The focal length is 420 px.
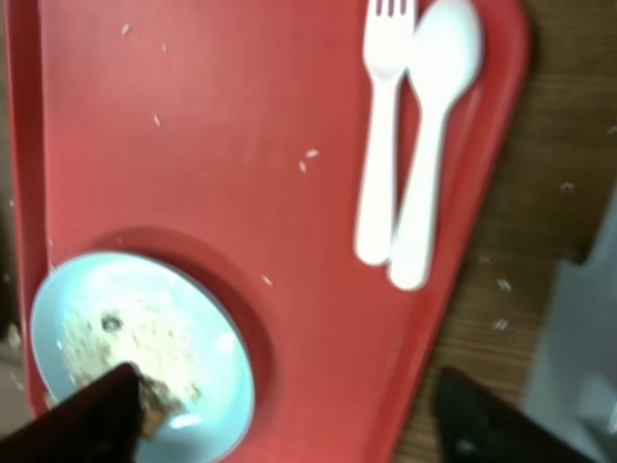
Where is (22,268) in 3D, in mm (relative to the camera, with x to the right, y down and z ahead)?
(-220, 28, 307)

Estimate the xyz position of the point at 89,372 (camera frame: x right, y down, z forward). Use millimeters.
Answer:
(-177, 113, 325)

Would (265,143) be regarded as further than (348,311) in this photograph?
No

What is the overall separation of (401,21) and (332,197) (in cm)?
10.1

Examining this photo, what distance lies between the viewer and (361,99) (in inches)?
9.19

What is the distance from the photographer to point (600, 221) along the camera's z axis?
0.231 metres

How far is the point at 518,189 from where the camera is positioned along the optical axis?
23.4 cm

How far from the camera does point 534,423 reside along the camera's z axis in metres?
0.068

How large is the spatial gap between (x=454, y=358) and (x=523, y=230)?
9.2cm

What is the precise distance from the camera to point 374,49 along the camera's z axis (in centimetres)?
21.8

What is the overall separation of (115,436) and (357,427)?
253 mm

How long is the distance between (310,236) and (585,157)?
0.506 feet

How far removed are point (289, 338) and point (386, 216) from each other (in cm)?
11.1

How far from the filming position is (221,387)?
307 mm

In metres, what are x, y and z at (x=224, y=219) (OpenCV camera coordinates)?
(-0.056, -0.008, 0.273)

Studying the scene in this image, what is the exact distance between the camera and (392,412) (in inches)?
11.07

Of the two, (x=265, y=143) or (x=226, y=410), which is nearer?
(x=265, y=143)

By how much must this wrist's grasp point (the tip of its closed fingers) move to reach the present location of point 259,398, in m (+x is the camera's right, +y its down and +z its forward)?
(-0.032, 0.091, 0.217)

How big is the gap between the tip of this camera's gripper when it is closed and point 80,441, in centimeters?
4.3

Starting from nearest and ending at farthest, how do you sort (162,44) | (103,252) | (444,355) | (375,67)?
1. (375,67)
2. (162,44)
3. (444,355)
4. (103,252)

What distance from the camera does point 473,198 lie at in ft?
0.743

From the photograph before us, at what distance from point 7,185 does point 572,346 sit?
0.388m

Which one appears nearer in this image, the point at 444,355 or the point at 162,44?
the point at 162,44

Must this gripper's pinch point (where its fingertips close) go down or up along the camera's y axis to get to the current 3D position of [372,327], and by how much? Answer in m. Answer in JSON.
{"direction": "down", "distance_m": 0.028}

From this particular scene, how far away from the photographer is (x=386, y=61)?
21.9 centimetres

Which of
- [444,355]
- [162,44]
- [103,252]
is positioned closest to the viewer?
[162,44]

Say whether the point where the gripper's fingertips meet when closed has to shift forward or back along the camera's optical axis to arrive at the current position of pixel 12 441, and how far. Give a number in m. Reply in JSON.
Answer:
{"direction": "back", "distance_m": 0.038}
